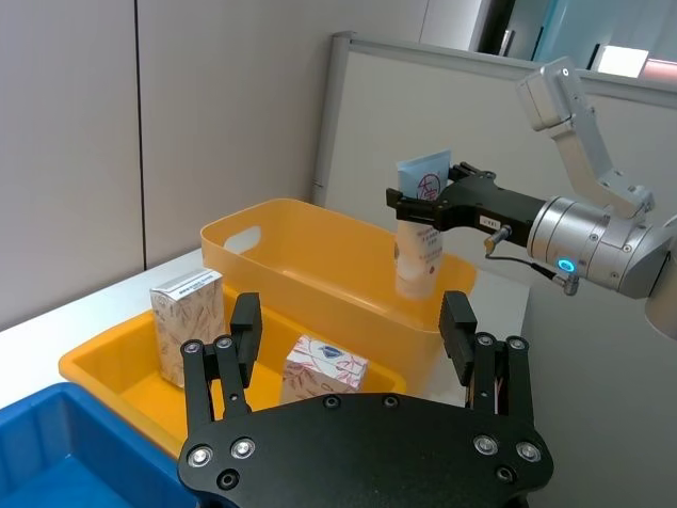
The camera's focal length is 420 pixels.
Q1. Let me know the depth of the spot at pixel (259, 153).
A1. roughly 0.710 m

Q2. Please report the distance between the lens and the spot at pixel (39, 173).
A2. roughly 0.398 m

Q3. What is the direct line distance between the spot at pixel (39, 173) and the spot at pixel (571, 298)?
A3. roughly 0.782 m

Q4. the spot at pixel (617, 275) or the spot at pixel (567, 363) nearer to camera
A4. the spot at pixel (617, 275)

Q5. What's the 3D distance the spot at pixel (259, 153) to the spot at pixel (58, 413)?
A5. roughly 0.505 m

